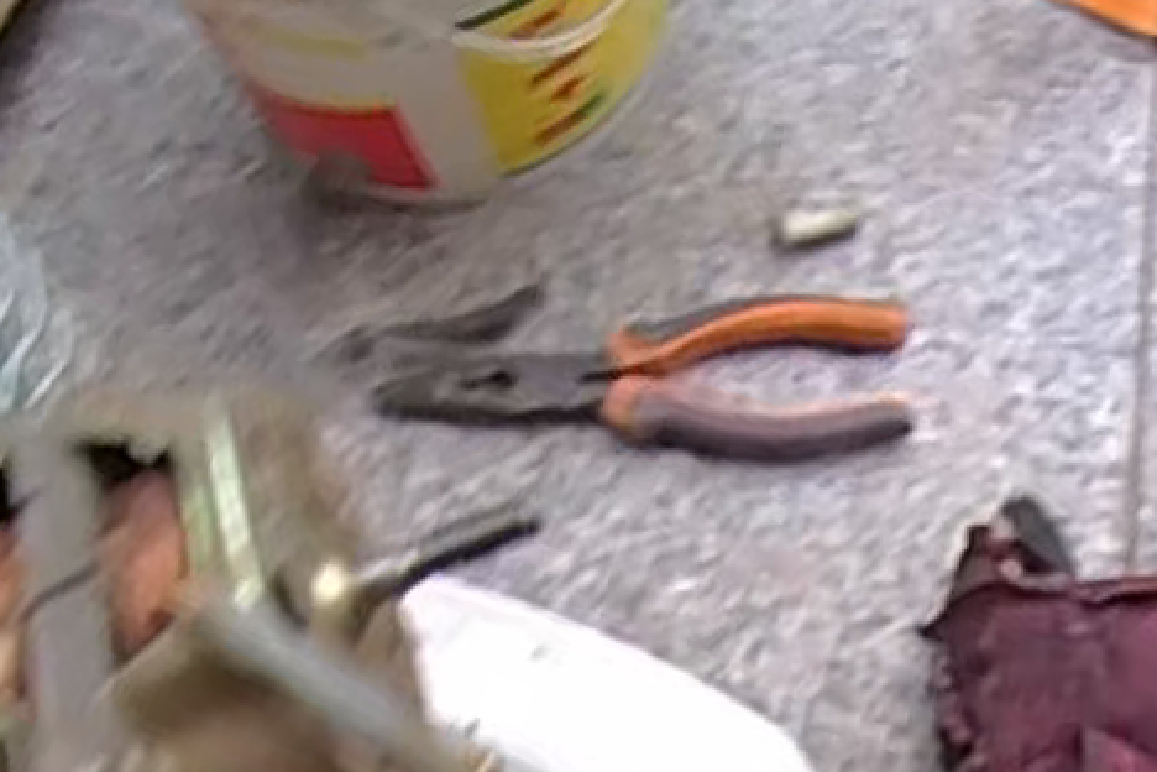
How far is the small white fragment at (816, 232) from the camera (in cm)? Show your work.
Edges: (772, 231), (860, 227)
Physical size parallel to the image plane ≈ 3.2 cm
Apparent size = √((860 − 772)² + (231 − 227)²) = 88 px
Focal length ≈ 1730 px
Distance from the camera = focal length × physical size ÷ apparent size = 1730 × 3.2 ÷ 88 = 62.9 cm
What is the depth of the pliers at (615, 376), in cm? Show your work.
Edges: (375, 402), (909, 402)
Physical size parallel to the image plane ≈ 18.6 cm
Apparent size = 909 − 375 = 534 px
Distance from the camera = focal length × physical size ÷ apparent size = 1730 × 18.6 ÷ 534 = 60.3 cm
